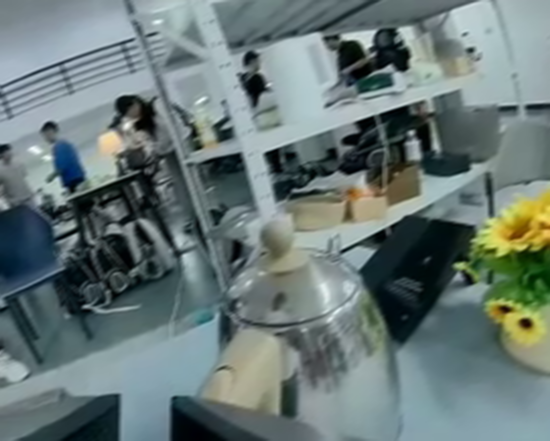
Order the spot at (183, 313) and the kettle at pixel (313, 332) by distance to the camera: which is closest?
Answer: kettle at pixel (313, 332)
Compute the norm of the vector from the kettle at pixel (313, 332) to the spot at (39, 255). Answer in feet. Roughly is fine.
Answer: 6
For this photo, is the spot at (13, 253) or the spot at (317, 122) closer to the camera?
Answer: spot at (317, 122)
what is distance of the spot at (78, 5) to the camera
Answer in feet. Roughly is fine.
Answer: 16
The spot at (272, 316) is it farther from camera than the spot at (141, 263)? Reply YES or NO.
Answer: NO
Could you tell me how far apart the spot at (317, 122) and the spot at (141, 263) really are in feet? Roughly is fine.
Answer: 5
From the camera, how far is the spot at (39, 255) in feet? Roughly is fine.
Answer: 5
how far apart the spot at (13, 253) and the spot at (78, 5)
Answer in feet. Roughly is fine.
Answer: 22
